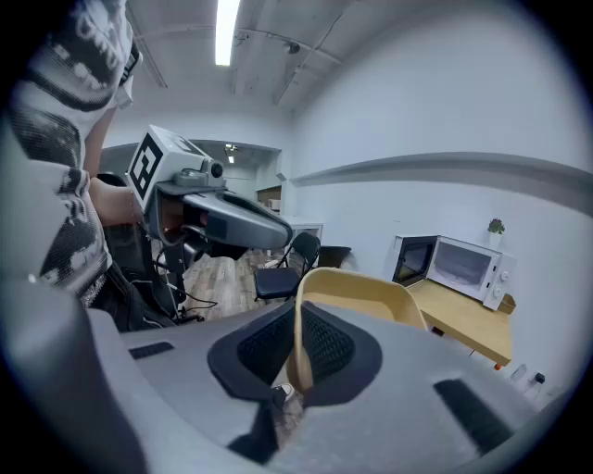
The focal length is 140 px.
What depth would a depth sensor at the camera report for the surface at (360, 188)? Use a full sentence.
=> Looking through the camera, the surface at (360, 188) is about 1.43 metres away.
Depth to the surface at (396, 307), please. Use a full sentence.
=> The camera sees the surface at (396, 307) at a depth of 0.15 metres.
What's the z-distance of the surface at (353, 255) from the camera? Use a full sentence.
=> The picture puts the surface at (353, 255) at a depth of 1.55 metres.
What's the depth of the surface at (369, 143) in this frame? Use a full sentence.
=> Judging by eye, the surface at (369, 143) is 1.10 metres from the camera.
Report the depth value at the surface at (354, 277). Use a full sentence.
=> The surface at (354, 277) sits 0.15 metres from the camera.
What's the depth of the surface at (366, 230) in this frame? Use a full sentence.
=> In this image, the depth of the surface at (366, 230) is roughly 1.38 metres.
